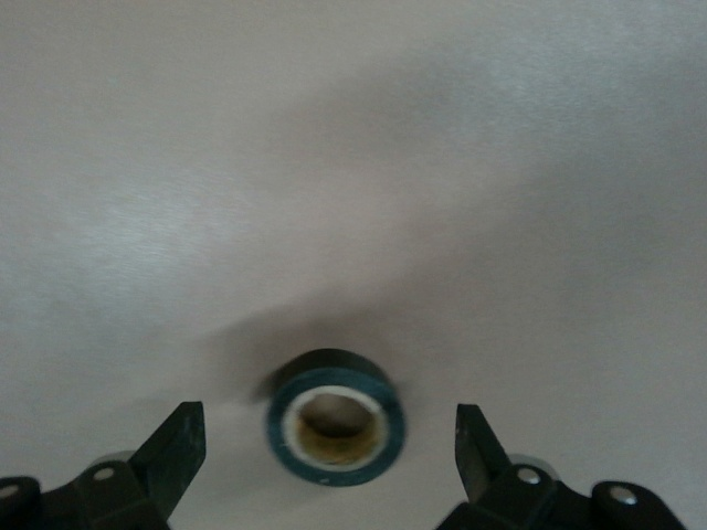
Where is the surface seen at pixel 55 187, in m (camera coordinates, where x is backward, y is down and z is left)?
(-0.155, -0.030, 0.110)

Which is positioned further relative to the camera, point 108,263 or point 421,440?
point 421,440

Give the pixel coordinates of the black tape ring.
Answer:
(335, 416)

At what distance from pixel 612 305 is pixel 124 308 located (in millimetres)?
196

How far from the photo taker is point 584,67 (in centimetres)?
15.8

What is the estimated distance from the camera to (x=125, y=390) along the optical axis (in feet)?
0.561

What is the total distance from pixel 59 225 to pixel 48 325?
0.039 m

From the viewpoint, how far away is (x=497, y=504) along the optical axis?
9.1 cm

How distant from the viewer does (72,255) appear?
160 mm

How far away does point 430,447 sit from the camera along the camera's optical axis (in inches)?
7.29

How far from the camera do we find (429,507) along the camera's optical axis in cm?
19.1

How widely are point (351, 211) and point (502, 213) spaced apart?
58 mm

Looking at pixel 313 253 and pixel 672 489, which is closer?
pixel 313 253

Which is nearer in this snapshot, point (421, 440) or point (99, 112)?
point (99, 112)

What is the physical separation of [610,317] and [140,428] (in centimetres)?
20.0

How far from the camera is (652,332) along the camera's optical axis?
0.589ft

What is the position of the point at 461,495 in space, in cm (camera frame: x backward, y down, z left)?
(-19.0, 10.1, -4.7)

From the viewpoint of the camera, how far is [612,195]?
167mm
